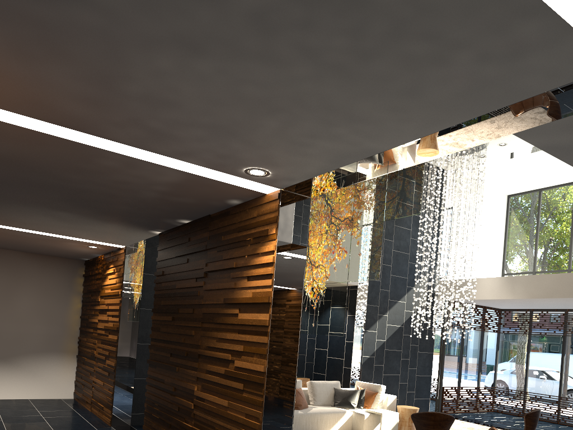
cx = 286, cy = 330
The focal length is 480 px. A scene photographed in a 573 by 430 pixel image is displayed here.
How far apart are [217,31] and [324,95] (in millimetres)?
635

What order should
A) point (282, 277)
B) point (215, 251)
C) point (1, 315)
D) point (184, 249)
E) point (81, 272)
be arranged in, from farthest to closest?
point (81, 272)
point (1, 315)
point (184, 249)
point (215, 251)
point (282, 277)

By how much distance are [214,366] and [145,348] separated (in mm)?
3445

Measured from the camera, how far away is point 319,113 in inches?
100

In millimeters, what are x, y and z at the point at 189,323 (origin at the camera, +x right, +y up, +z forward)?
(-1035, 82, 5174)

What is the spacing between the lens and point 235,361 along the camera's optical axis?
169 inches

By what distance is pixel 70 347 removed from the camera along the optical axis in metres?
9.70

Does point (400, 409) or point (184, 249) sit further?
point (400, 409)

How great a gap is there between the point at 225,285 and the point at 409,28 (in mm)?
3016

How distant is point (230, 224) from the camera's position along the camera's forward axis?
4.59 m

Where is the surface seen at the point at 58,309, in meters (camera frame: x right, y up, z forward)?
(-4.51, 0.42, 9.54)

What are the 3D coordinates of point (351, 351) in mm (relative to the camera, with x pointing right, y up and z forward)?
(1377, -445, 10282)

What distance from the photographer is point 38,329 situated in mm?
9352

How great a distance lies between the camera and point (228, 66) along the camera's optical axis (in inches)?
85.0

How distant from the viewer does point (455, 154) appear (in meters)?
9.83

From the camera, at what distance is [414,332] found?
1059cm

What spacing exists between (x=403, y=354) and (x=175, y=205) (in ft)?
25.1

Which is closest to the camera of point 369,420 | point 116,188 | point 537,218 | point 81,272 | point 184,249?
point 116,188

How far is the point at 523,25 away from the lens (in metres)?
1.73

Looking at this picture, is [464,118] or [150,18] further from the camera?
[464,118]

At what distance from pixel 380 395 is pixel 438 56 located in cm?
715

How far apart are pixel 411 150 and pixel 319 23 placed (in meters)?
1.29

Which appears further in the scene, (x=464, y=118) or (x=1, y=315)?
(x=1, y=315)
